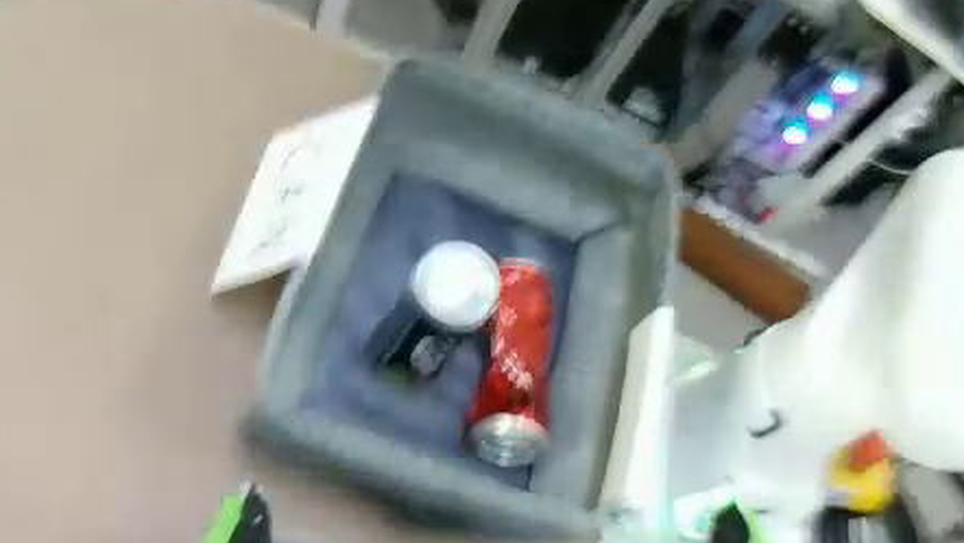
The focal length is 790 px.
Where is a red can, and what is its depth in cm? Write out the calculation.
Pixel: (509, 426)
Edges: (505, 466), (515, 261)
Span in the image = sqrt((515 - 505)^2 + (466 - 261)^2) = 205 px
Actual span: about 14.0 cm
Distance from the camera = focal length * actual span / span in the image = 790 * 14.0 / 205 = 54.0 cm
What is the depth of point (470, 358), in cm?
55.3
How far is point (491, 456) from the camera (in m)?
0.515
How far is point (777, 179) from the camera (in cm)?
186.7
